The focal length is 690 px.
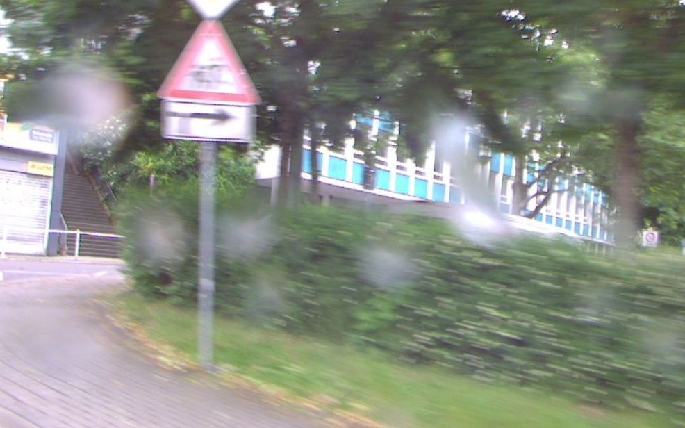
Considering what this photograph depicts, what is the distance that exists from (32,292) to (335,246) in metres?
5.94

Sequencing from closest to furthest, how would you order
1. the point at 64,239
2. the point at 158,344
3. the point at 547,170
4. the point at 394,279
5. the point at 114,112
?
the point at 394,279, the point at 158,344, the point at 114,112, the point at 547,170, the point at 64,239

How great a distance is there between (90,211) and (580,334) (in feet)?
101

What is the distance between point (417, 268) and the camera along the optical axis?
269 inches

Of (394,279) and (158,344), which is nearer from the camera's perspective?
(394,279)

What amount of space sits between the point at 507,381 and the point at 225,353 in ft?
9.61

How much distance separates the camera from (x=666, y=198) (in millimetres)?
22262

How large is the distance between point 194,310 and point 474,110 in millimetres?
4536

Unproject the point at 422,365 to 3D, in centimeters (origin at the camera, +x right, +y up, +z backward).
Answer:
(82, -148, -687)

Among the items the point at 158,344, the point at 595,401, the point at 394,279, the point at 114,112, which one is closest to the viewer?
the point at 595,401

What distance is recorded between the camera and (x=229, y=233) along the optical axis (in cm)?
881

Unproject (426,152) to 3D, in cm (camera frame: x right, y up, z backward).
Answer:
(150, 103, -1200)

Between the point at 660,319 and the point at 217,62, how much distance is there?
4534 millimetres

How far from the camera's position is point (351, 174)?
3414 centimetres

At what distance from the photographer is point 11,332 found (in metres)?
7.85

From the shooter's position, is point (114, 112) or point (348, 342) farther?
point (114, 112)

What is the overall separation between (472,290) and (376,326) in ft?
4.04

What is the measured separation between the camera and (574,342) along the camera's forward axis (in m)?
5.81

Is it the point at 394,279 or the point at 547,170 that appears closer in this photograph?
the point at 394,279

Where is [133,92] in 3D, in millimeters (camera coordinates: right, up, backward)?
(-2666, 1494, -9380)

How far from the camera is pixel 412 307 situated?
6871 millimetres

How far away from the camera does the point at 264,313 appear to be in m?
8.46

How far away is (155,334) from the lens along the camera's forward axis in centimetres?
820
